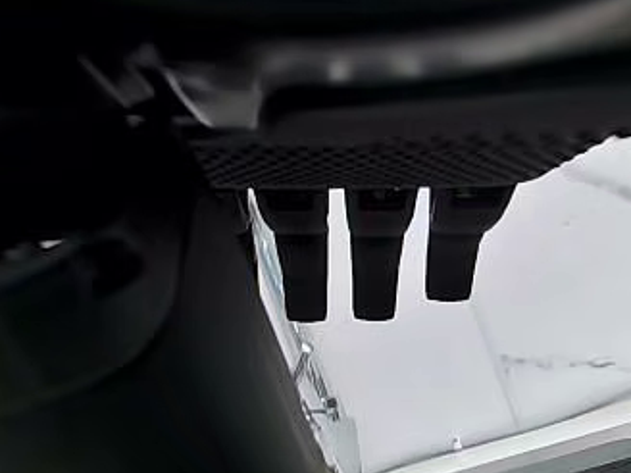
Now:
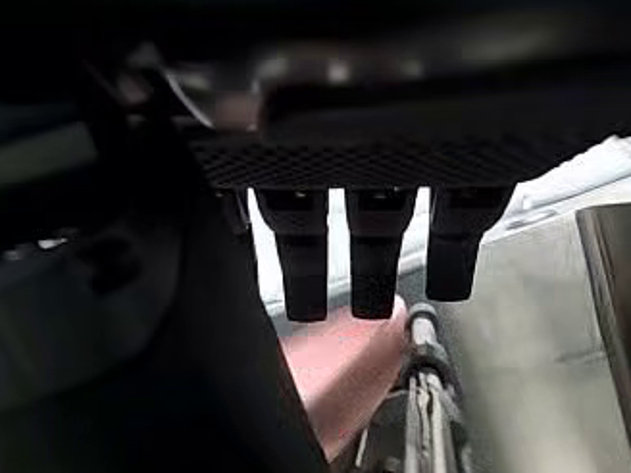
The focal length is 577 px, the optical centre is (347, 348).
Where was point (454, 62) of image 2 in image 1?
on the gripper
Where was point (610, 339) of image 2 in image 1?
out of view
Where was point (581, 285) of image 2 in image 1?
out of view
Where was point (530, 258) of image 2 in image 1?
out of view
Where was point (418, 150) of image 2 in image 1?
on the gripper
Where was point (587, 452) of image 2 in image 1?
out of view
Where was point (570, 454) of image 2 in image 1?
out of view
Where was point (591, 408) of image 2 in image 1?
out of view
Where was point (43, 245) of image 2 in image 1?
on the gripper
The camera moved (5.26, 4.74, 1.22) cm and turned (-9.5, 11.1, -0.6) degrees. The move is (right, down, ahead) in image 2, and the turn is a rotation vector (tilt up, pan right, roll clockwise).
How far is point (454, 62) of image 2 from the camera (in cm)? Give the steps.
In image 1: it moves with the camera, so can't triangulate
Estimated depth ≈ 5.1 cm
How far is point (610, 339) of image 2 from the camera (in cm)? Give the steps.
In image 1: out of view, so can't triangulate
Estimated depth ≈ 31.0 cm
